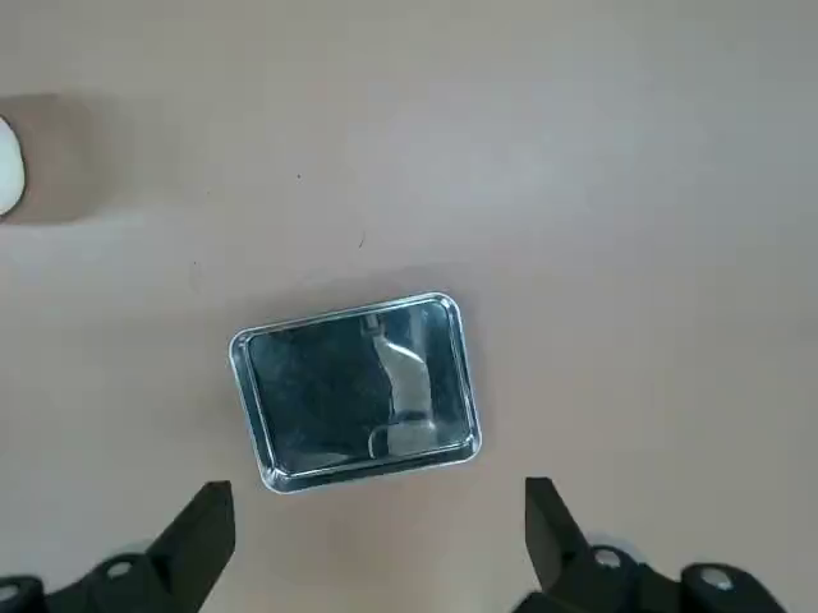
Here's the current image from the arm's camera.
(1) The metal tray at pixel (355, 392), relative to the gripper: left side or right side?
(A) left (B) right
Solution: (A) left
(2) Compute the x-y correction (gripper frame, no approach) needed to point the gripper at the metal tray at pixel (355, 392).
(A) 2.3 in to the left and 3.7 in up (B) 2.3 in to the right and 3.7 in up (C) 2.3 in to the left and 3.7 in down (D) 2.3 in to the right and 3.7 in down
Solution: (C) 2.3 in to the left and 3.7 in down
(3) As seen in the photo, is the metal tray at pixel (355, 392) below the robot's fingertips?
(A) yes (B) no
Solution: (B) no
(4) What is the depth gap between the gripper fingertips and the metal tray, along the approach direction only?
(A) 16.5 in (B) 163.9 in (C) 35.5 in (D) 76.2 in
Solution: (A) 16.5 in
